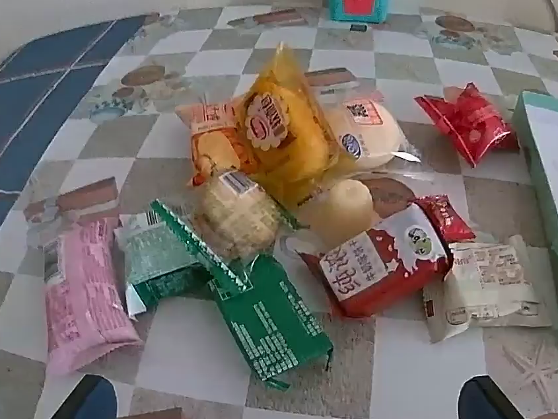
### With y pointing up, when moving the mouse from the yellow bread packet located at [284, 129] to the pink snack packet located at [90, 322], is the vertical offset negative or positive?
Negative

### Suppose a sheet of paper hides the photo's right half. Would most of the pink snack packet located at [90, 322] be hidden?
No

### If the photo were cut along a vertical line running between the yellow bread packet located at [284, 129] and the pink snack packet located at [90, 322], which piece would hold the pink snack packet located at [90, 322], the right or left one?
Left

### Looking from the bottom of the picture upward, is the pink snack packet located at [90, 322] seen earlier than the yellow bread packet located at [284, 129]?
Yes

